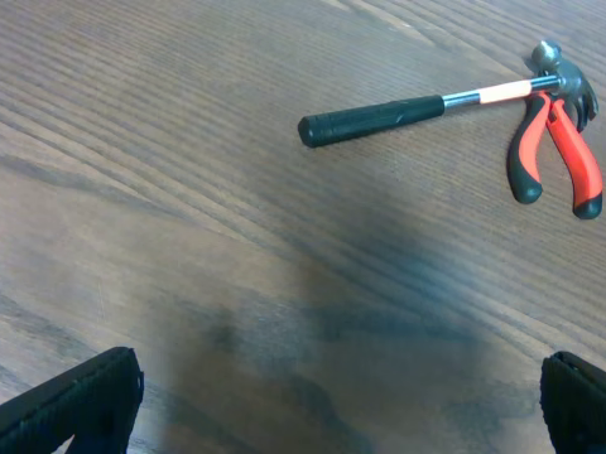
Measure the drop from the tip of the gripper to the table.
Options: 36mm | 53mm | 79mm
79mm
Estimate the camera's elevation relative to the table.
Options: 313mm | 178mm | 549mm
178mm
